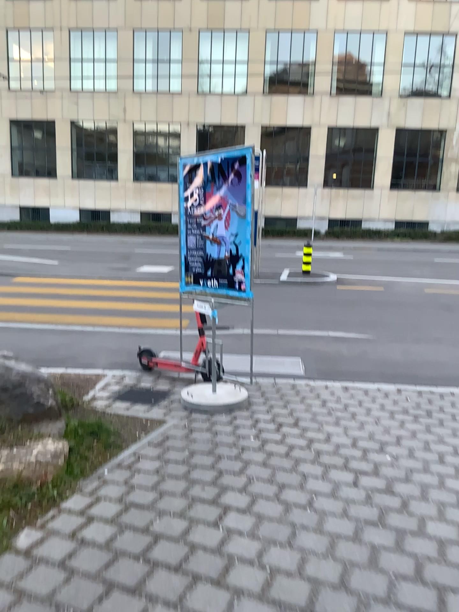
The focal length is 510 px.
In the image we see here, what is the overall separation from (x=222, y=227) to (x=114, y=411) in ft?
5.90

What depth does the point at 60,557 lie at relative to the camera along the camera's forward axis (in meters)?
2.32

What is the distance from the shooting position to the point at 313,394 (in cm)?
496

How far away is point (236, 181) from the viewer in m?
4.27

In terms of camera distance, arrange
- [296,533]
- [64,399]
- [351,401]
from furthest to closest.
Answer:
[351,401] → [64,399] → [296,533]

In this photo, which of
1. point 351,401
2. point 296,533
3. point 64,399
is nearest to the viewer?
point 296,533

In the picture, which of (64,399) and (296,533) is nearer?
(296,533)

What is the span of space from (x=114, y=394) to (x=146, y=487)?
5.44 ft

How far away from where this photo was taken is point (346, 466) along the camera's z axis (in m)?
3.38

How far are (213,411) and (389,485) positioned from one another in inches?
64.7

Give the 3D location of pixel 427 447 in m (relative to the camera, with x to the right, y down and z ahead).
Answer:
(1.45, 1.08, 3.71)

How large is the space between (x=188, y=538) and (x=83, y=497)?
0.72 meters

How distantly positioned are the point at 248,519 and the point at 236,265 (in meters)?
2.21

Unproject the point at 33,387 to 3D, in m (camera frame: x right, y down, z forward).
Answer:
(-1.39, 0.63, 3.64)

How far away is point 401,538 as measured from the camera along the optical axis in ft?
8.48

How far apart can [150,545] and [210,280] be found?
2.61 meters

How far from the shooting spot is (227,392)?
15.4ft

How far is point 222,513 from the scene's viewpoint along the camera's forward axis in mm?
2723

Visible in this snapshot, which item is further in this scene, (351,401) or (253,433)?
(351,401)

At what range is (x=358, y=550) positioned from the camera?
247 cm

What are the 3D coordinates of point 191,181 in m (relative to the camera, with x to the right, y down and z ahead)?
(-0.34, -1.07, 4.66)

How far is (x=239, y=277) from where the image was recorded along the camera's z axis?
14.3 feet
